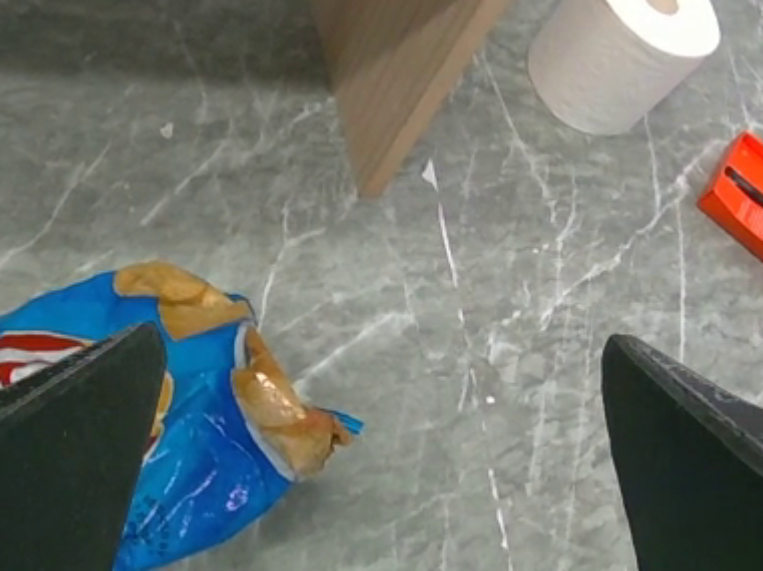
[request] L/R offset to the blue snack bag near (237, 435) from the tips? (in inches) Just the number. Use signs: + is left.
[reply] 2.5
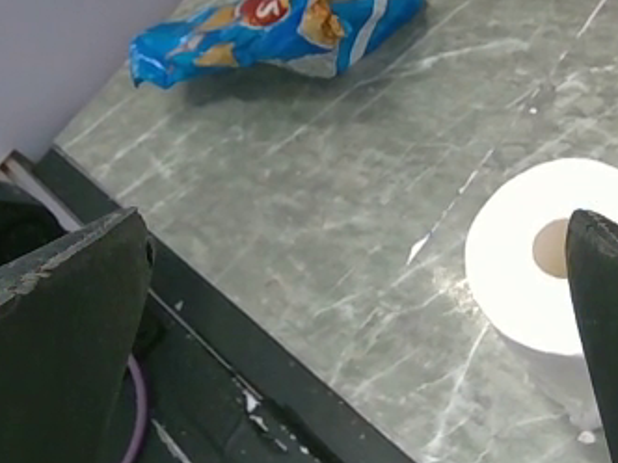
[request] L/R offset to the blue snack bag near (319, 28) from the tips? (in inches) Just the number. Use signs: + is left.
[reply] 1.8
